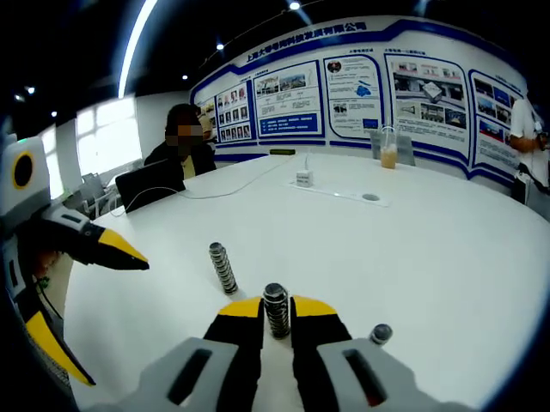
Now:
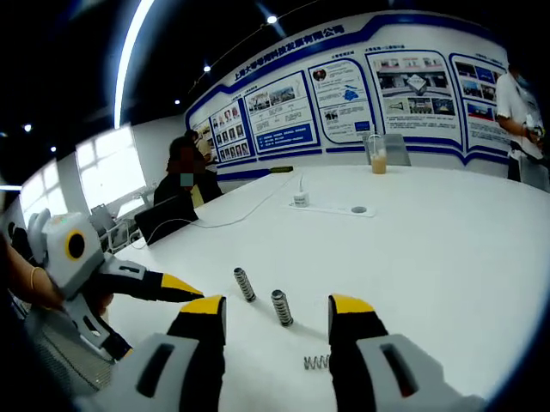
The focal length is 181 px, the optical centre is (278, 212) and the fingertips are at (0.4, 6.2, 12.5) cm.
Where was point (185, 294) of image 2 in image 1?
[125, 259]
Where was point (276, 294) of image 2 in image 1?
[272, 291]
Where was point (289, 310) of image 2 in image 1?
[287, 317]
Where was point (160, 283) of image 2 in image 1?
[98, 238]
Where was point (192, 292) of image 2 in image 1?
[134, 256]
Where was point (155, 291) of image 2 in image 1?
[93, 249]
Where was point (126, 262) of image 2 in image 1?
[72, 211]
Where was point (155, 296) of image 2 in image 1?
[93, 258]
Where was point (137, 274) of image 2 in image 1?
[77, 224]
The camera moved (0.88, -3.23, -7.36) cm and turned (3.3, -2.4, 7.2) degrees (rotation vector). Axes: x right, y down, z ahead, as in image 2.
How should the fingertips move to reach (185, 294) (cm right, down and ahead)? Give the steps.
In image 1: (125, 259)
Lens distortion: too large to triangulate
Estimated depth: about 15.4 cm
Right of the camera: about -9.6 cm
Down from the camera: about 8.5 cm
From the fingertips = (right, down, depth) - fingertips = (-9.6, 8.5, 15.4) - (0.4, 6.2, 12.5) = (-10.0, 2.3, 2.9) cm
Between the fingers? no
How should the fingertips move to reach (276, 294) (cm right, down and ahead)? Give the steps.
In image 1: (272, 291)
Lens distortion: small
Without the rotation = (272, 291) rotated by (-3.3, 2.4, -7.2) degrees = (290, 303)
Disparity in x = 290 - 276 = 14 px
Pixels from centre = 290 - 278 = 12 px
Depth = (focal length * move right - pixels from centre * move ahead) / disparity = (181 * 0.88 - 12 * (-7.36)) / 14 = (159.28 - (-88.32)) / 14 = 247.6 / 14 = 17.7 cm
Right of the camera: about -0.2 cm
Down from the camera: about 8.7 cm
From the fingertips = (right, down, depth) - fingertips = (-0.2, 8.7, 17.7) - (0.4, 6.2, 12.5) = (-0.6, 2.5, 5.2) cm
Between the fingers? no
